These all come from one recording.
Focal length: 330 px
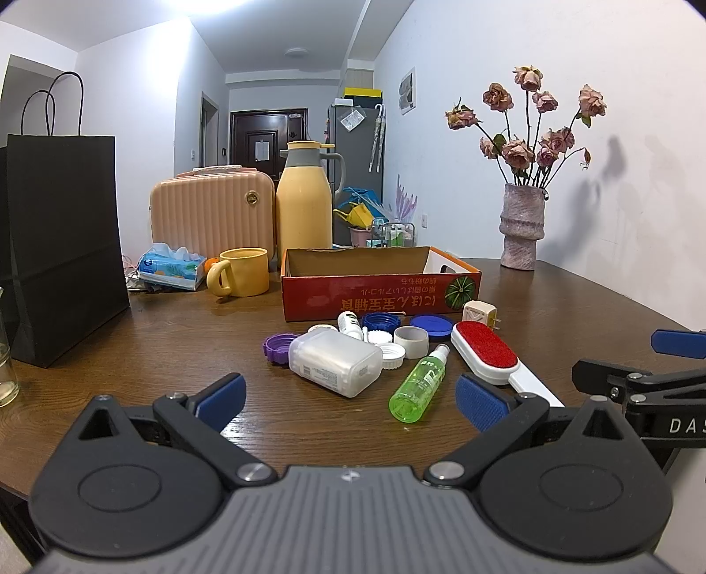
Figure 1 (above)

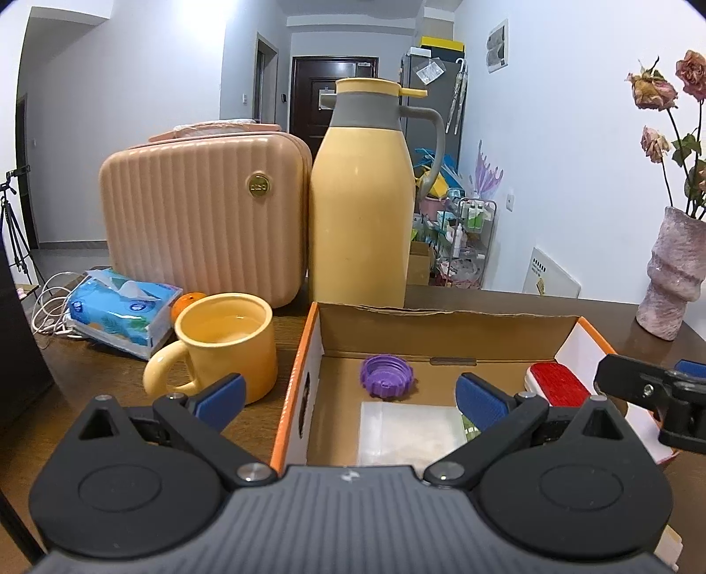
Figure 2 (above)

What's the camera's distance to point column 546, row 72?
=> Depth: 1086 mm.
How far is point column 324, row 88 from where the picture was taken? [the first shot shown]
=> Looks like 4198 mm.
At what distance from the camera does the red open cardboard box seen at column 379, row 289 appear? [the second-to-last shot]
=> I'd estimate 495 mm.
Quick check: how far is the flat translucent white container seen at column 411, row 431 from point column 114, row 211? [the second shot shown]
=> Around 451 mm.
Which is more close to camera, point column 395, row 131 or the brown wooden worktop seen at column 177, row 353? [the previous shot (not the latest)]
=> Looks like the brown wooden worktop seen at column 177, row 353.
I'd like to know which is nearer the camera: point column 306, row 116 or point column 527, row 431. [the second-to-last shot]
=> Closer: point column 527, row 431
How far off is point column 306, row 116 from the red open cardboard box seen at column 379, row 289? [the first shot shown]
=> They're about 4679 mm apart.
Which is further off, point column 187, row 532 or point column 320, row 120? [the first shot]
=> Point column 320, row 120.
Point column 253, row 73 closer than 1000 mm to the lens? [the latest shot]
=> No.
